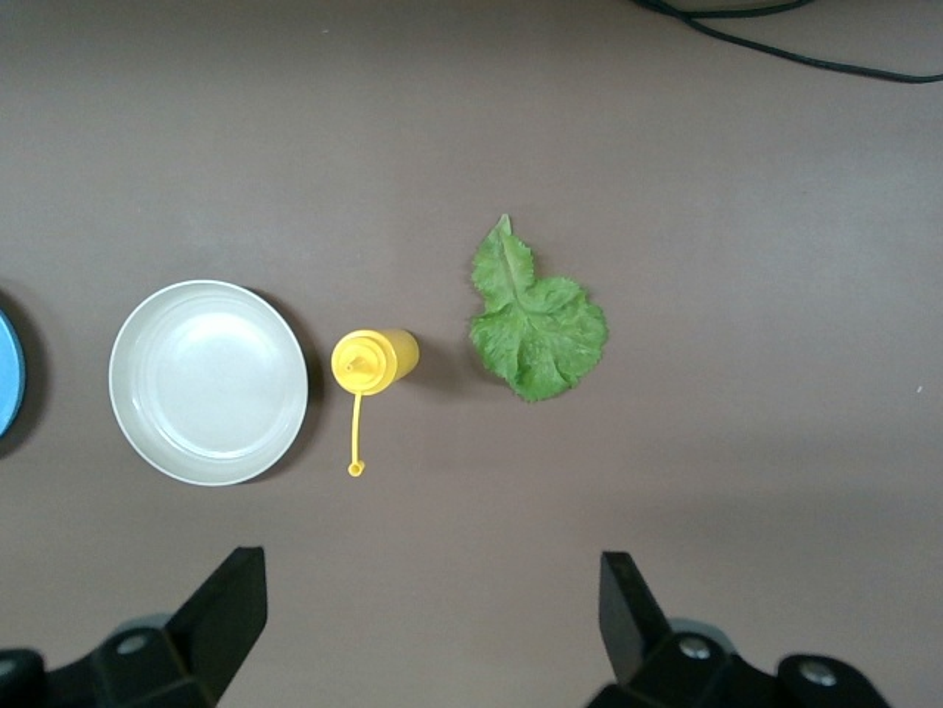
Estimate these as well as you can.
How far forward of the tool tip is the yellow bottle, along the tool axis? Roughly is fine.

242mm

How far forward of the tool tip is the leaf, along the tool axis? Roughly is fine.

372mm

From what the wrist cam shows, up or down to be dead-on the yellow bottle?

up

How far is the leaf laterally from where the fingertips are? Roughly is fine.

right by 73mm

Measure the sideways offset of the yellow bottle from the jaws. Roughly is fine.

left by 59mm

